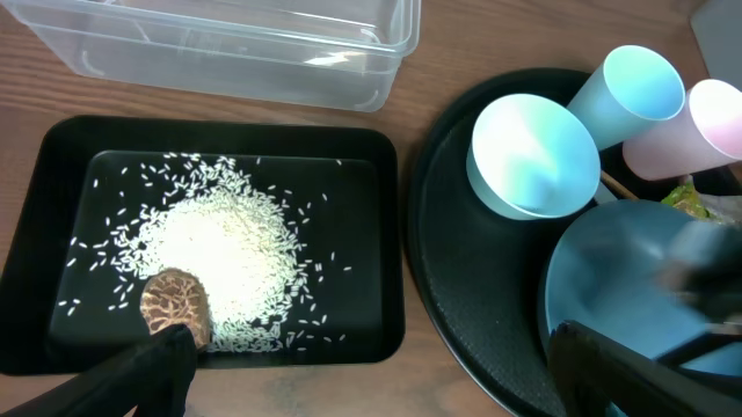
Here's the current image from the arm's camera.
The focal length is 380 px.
Prompt: Gripper shoves the light-blue cup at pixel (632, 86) sideways, camera view: which way does it go, left or right?
Response: Right.

Prompt: Of the two sideways gaps around the shallow black tray at pixel (94, 145), is the gap to the left border the larger one?
Response: No.

